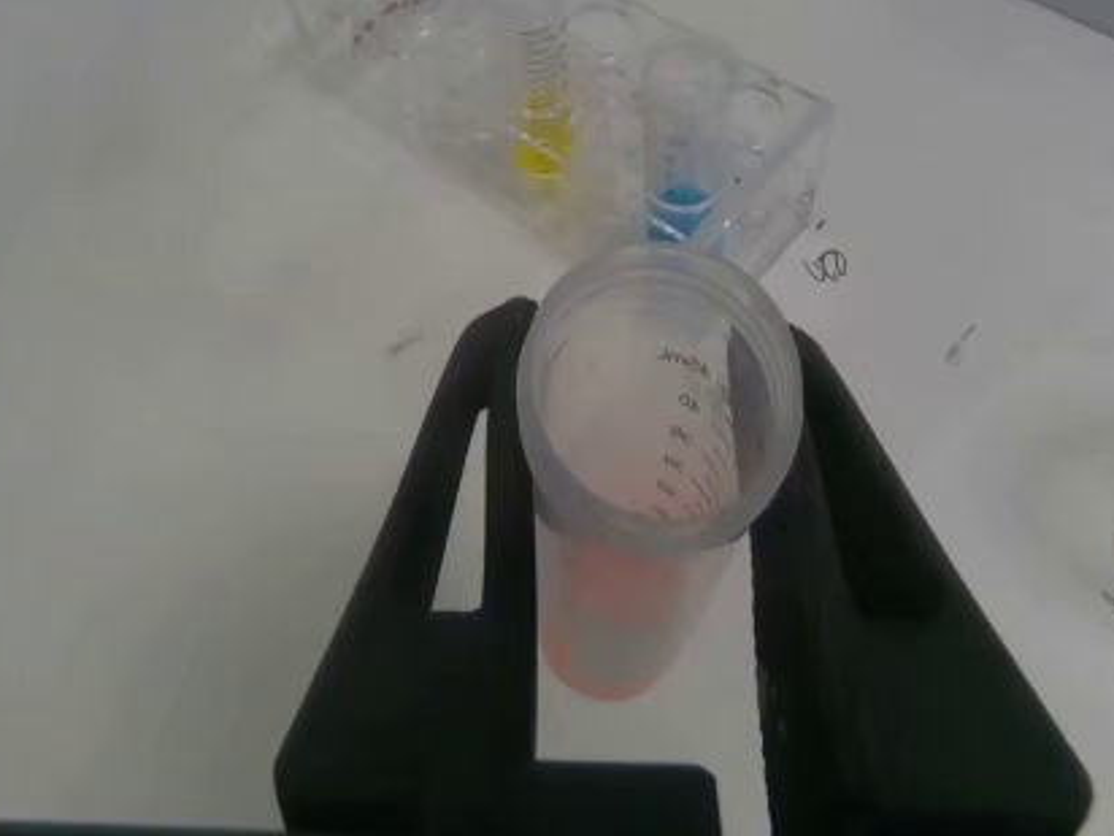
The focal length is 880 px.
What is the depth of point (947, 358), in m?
0.357
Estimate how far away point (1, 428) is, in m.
0.385
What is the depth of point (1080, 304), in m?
0.362
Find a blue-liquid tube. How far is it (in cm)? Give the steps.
Location: (688, 63)
Endpoints: (646, 136), (722, 142)
Apparent size = √((722 − 646)² + (142 − 136)²) = 76 px
Real size ≈ 2.5 cm
Depth = focal length × real size / apparent size = 880 × 2.5 / 76 = 28.9 cm
